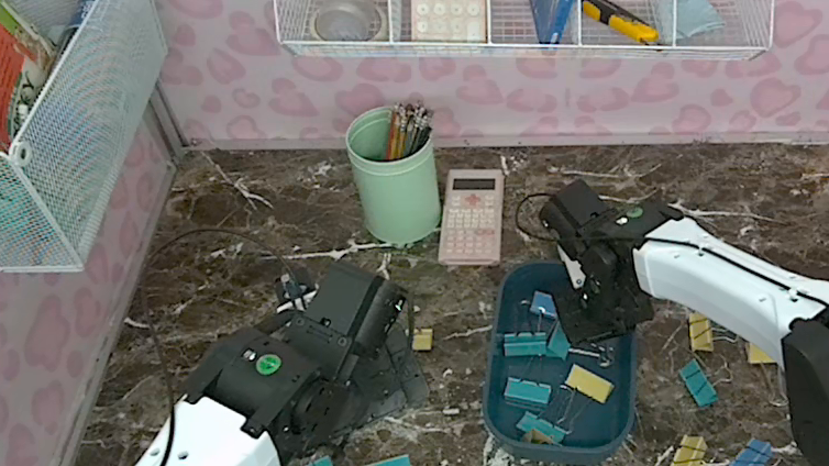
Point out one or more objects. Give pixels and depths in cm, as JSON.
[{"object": "blue binder clip held", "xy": [745, 465], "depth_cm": 89.7}, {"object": "yellow binder clip", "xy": [692, 448], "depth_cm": 91.4}, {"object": "teal binder clip", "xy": [704, 390], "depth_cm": 95.9}, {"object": "mint green pencil cup", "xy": [397, 199], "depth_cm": 109.7}]
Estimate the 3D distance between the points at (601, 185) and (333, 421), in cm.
69.5
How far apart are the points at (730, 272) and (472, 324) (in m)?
0.454
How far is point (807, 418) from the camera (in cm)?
59.1
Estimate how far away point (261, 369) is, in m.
0.524
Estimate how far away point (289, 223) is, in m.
1.145
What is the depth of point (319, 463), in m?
0.907
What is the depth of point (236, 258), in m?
1.106
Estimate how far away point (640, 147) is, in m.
1.224
